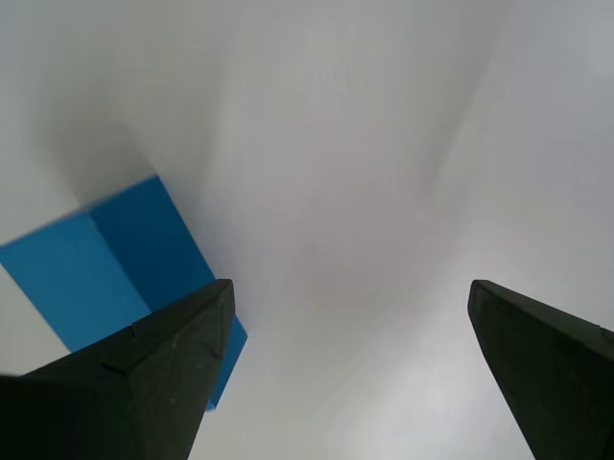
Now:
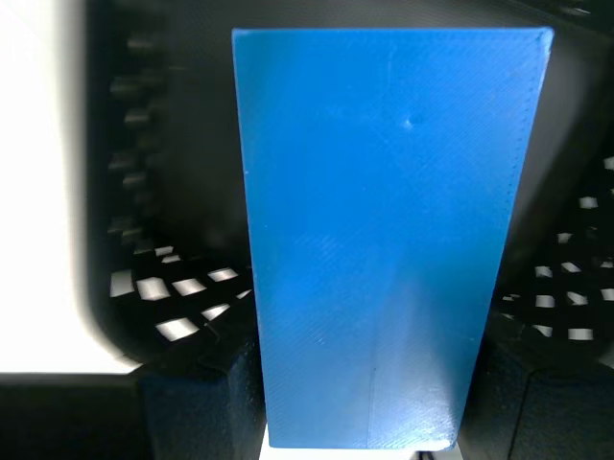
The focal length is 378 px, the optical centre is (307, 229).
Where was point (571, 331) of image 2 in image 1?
out of view
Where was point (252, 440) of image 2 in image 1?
on the gripper
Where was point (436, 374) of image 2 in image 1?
moved
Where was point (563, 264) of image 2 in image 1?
out of view
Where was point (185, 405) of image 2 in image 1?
on the gripper
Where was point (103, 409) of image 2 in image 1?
on the gripper
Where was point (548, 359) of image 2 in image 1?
on the gripper
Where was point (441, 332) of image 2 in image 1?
moved
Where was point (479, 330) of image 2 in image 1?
on the gripper
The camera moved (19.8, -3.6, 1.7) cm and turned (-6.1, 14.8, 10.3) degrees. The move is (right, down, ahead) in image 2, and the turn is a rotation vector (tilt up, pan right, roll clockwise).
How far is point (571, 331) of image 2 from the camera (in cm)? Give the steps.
Match in image 1: out of view, so can't triangulate
Depth ≈ 19.1 cm
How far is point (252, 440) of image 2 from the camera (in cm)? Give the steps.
Match in image 1: it moves with the camera, so can't triangulate
Depth ≈ 7.3 cm
